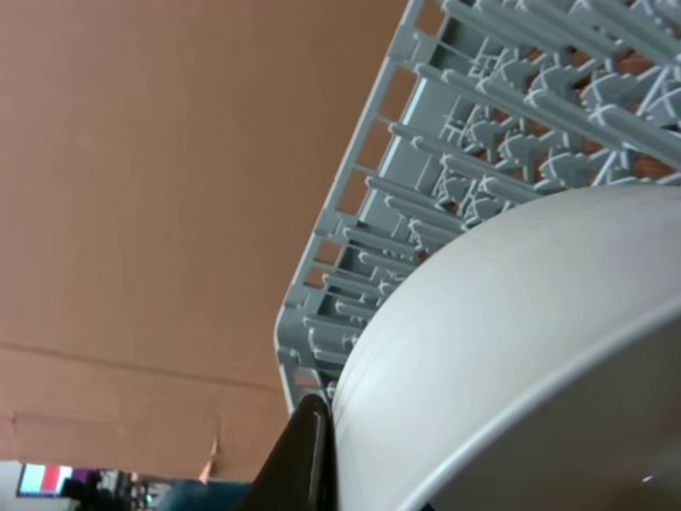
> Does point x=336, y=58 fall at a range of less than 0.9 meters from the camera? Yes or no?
yes
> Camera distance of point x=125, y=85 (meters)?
Maybe 0.467 meters.
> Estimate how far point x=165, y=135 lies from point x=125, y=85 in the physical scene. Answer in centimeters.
Roughly 6.0 centimeters.
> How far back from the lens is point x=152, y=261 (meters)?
It's 0.522 meters away.
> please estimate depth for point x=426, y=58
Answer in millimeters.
Roughly 438 millimeters from the viewpoint.
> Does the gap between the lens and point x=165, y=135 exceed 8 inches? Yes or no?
yes
